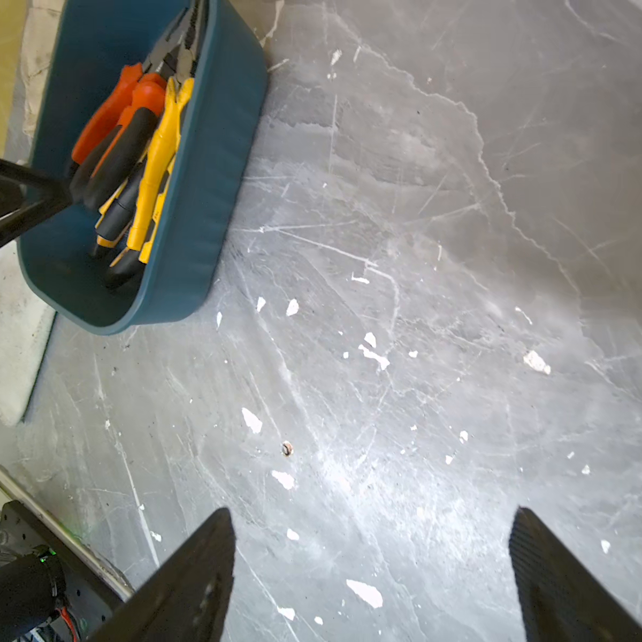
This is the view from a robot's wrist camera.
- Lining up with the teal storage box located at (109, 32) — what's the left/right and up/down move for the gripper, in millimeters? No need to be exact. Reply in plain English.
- Just 201mm to the left and 151mm up.
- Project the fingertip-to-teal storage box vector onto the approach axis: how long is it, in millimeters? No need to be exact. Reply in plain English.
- 281mm more.
